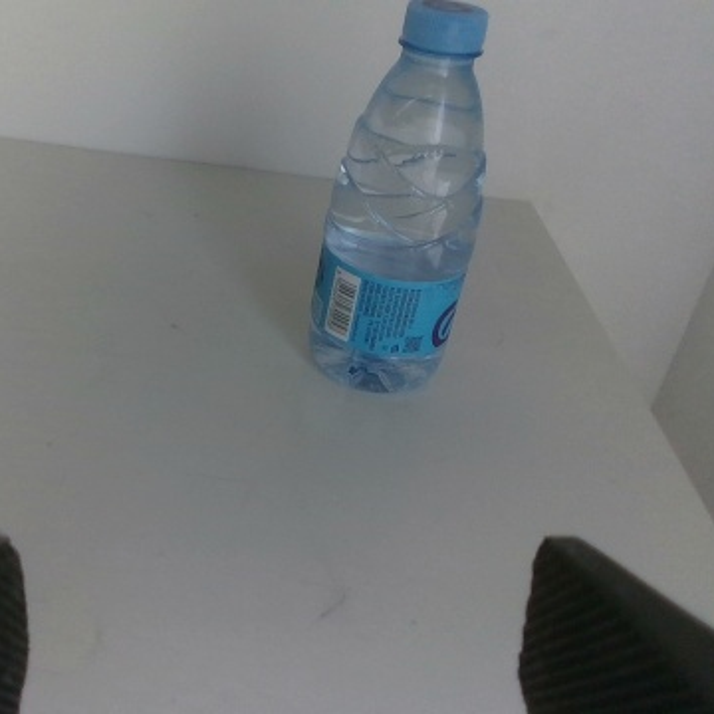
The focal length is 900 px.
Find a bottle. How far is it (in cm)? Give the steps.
Location: (403, 217)
Edges: (338, 177), (480, 213)
Span in the image = √((480 - 338)² + (213 - 177)²) = 146 px
Physical span ≈ 6.2 cm
Distance from the camera = focal length · physical span / span in the image = 900 · 6.2 / 146 = 38.2 cm
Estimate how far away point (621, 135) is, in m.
0.598
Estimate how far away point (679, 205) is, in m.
0.622
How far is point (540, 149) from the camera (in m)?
0.606
